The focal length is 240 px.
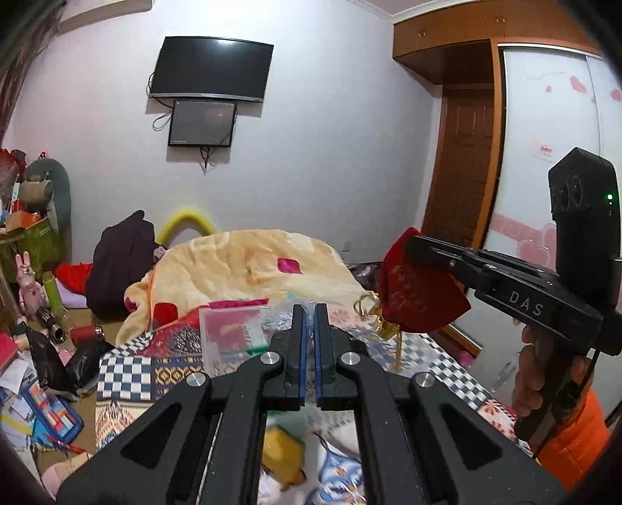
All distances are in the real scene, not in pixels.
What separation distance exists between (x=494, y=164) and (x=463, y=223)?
885 millimetres

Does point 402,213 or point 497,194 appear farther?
point 402,213

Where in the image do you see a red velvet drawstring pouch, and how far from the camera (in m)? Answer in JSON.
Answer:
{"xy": [418, 297], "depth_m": 0.154}

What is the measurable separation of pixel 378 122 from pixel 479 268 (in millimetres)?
1986

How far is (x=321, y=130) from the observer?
154.8cm

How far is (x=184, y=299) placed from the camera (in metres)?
0.583

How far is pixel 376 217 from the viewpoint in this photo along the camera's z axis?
2.075m

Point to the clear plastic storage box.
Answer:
(233, 334)

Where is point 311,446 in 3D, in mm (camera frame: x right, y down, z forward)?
(0, 206, 190)

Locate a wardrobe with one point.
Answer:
(544, 155)

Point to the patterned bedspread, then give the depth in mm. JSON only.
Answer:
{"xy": [128, 373], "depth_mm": 212}

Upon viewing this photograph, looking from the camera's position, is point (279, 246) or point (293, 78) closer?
point (279, 246)

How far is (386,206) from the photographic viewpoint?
6.817 feet

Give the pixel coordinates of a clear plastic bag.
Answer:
(307, 330)

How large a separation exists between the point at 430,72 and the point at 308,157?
151.3 centimetres

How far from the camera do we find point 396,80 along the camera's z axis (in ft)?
5.319

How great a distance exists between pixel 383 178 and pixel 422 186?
565 mm

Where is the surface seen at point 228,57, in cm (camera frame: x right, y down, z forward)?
(-50.5, -116.7, 102.5)

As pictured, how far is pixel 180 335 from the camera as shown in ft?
1.198

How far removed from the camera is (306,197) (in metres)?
1.705

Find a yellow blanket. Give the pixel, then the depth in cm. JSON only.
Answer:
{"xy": [249, 268], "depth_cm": 76.9}

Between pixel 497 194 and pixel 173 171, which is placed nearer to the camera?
pixel 497 194

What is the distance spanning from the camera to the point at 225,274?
2.411 feet
